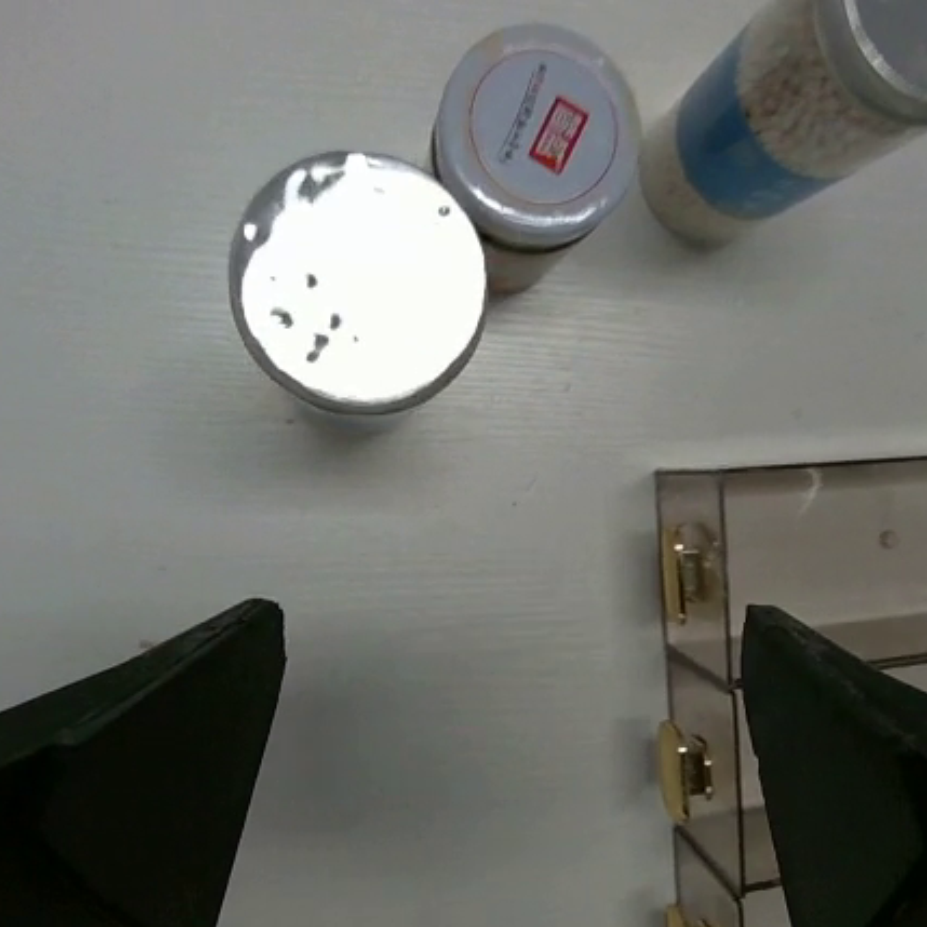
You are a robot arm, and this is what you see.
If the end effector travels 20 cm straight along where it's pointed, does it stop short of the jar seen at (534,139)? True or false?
False.

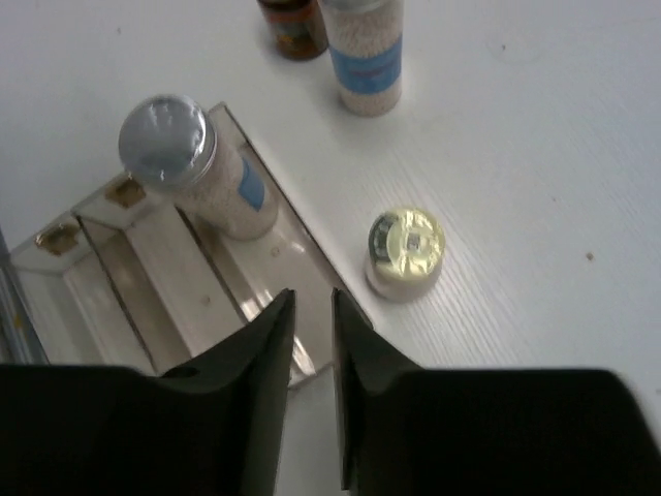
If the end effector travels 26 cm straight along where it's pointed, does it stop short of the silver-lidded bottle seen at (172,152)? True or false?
False.

